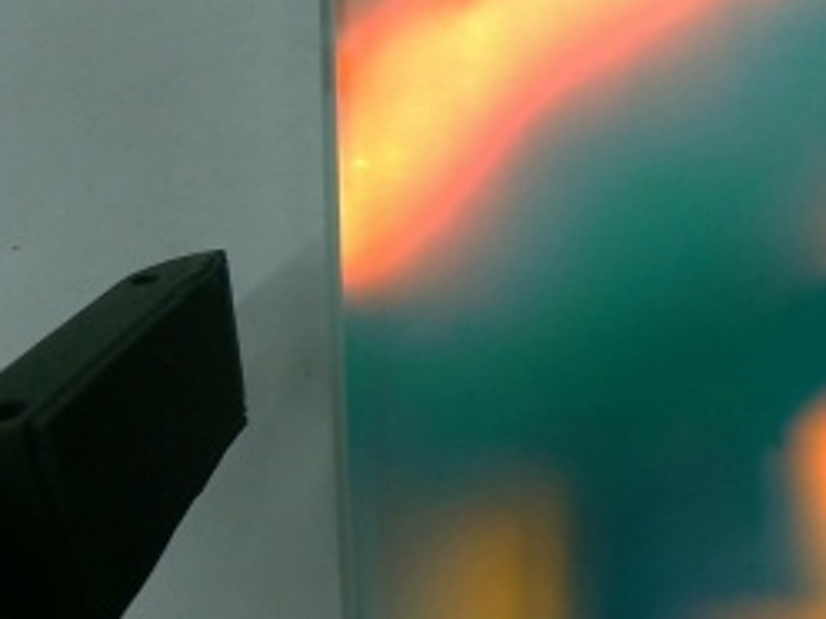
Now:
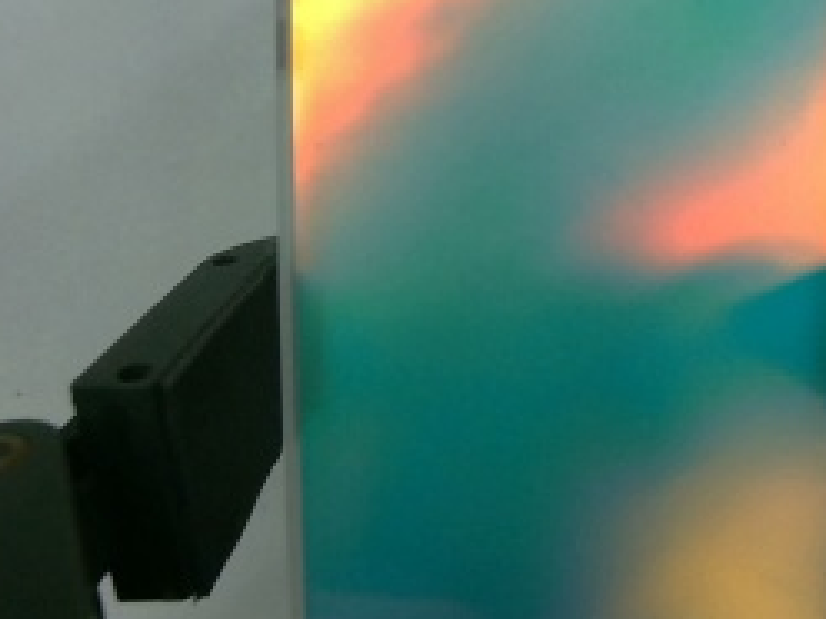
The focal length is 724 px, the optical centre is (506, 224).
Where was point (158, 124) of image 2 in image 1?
out of view
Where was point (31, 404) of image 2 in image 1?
[30, 253]
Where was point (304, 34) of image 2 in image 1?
moved
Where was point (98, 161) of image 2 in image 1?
out of view
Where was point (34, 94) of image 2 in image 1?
out of view
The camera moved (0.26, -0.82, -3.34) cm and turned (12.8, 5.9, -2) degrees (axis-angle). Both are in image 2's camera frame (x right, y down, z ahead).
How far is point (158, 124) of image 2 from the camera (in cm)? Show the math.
Same point in image 1: out of view, so can't triangulate
Depth ≈ 14.3 cm
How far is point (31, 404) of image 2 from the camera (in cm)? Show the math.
Same point in image 1: (30, 253)
Lens distortion: small
With the camera's turn undone = (30, 253) rotated by (-12.8, -5.9, 2) degrees = (-108, 408)
Parallax in x = -108 − 31 = -139 px
Pixels from centre = -108 − 506 = -614 px
Depth = (focal length × move right − pixels from centre × move ahead) / parallax = (724 × 0.26 − (-614) × (-3.34)) / (-139) = (188.24 − 2050.76) / (-139) = -1862.52 / (-139) = 13.4 cm
